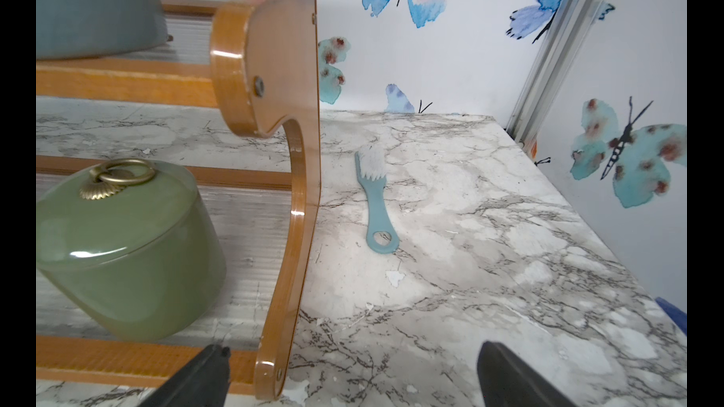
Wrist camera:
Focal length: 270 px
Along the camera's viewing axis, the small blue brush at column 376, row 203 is 29 cm out.
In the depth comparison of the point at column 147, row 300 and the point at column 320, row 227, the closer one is the point at column 147, row 300.
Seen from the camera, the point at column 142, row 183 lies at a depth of 12 cm.
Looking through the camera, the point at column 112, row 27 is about 9 cm away.
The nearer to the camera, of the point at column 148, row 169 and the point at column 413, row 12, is the point at column 148, row 169.
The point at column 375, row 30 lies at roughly 40 cm from the camera.
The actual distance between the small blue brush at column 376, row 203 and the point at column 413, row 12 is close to 28 cm.
